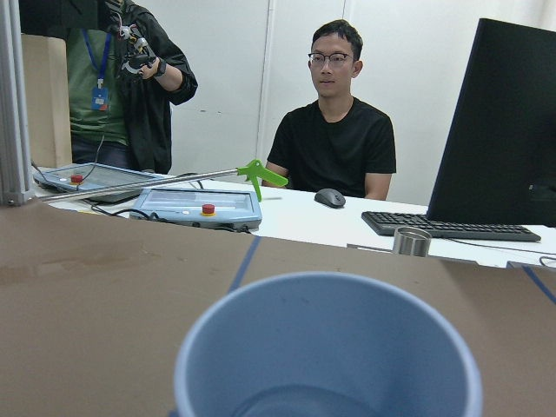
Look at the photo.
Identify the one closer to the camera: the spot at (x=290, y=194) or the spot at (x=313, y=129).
The spot at (x=290, y=194)
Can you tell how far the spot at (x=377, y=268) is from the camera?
0.55 m
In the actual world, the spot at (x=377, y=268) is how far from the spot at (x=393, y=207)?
0.70 m
